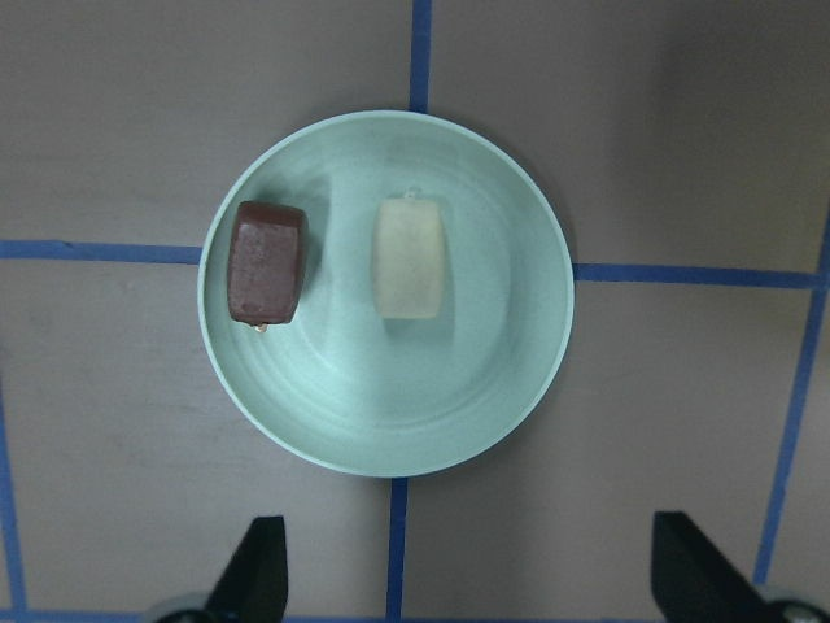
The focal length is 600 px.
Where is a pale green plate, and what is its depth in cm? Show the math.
Location: (367, 395)
Opposite edges: (199, 293), (572, 293)
Size in pixels = 572 - 199 = 373 px
Real size ~ 19.8 cm
Distance = focal length * real size / size in pixels = 600 * 19.8 / 373 = 31.8 cm
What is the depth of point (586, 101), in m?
0.320
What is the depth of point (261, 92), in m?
0.315
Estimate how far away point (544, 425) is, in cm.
36.4
